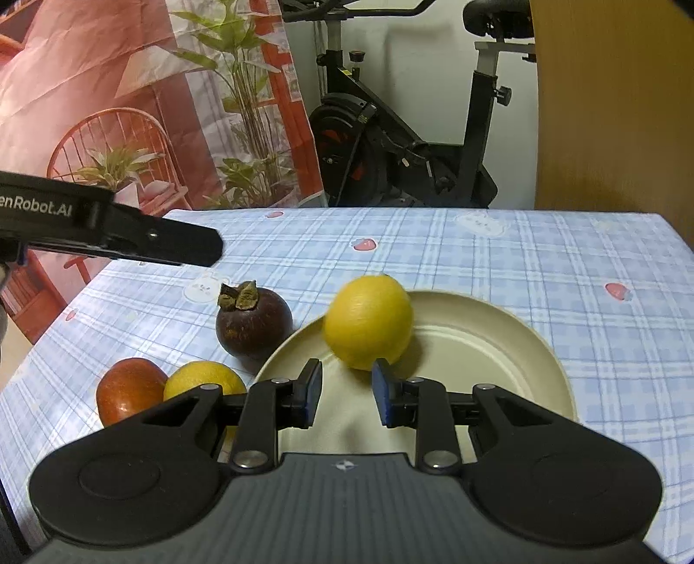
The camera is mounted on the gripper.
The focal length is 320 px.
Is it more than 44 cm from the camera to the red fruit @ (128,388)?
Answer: no
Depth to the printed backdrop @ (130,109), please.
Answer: 66 cm
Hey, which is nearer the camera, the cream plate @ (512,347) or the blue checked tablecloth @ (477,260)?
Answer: the cream plate
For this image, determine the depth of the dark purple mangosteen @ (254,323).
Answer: 22 cm
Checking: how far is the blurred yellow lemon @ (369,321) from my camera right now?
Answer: 19 cm
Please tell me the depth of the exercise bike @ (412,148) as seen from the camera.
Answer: 75 cm
